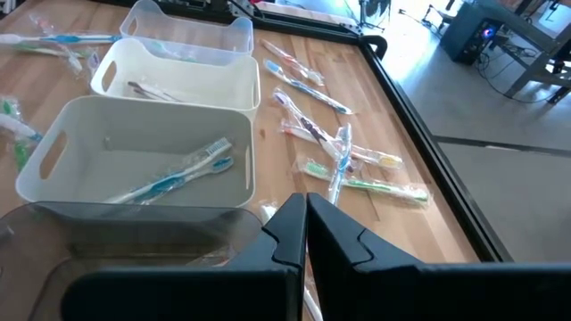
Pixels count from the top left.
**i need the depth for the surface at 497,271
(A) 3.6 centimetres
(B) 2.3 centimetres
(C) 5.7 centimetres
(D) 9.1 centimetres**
(A)

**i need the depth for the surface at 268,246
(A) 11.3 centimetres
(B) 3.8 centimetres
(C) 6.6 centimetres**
(C)

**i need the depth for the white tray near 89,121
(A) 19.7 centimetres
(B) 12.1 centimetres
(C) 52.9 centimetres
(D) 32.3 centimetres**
(D)

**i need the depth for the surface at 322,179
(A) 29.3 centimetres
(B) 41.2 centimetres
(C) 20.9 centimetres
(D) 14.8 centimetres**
(B)

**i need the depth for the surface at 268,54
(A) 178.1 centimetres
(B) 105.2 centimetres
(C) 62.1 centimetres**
(C)

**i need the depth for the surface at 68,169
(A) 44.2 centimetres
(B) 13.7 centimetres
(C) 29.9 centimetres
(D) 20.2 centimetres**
(C)

